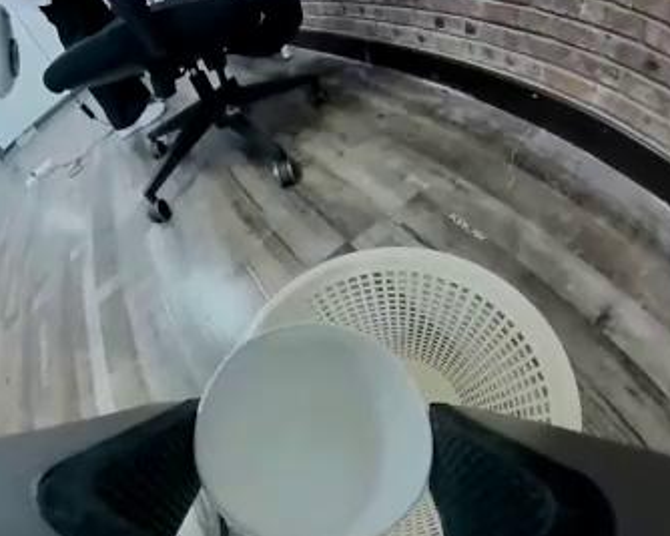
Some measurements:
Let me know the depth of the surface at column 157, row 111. 127.6 centimeters
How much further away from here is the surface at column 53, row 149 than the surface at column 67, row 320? 93.0 centimeters
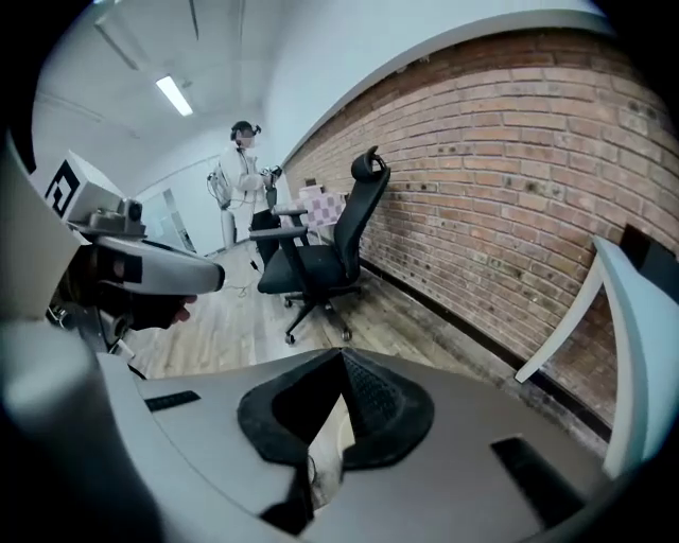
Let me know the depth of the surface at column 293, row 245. 66.4 centimeters
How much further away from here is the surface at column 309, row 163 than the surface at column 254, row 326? 68.0 centimeters
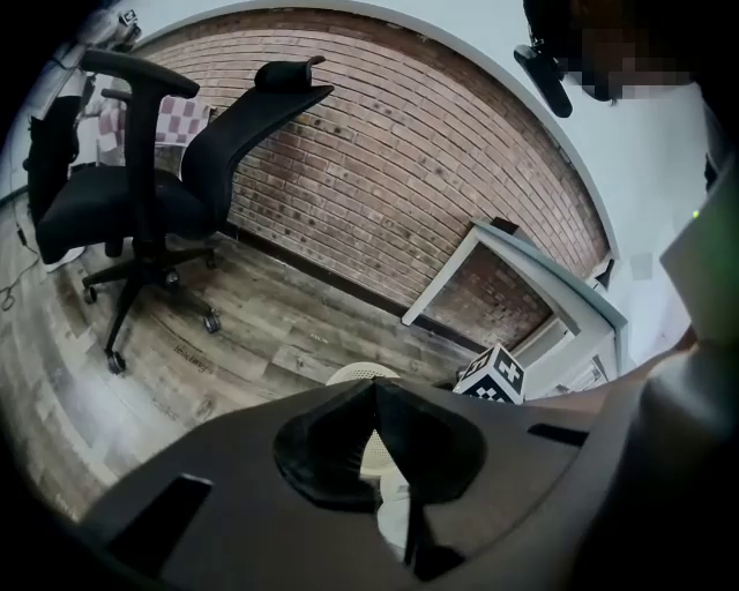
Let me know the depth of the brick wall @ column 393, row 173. 72.4 centimeters
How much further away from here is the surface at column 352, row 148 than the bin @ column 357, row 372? 22.3 centimeters
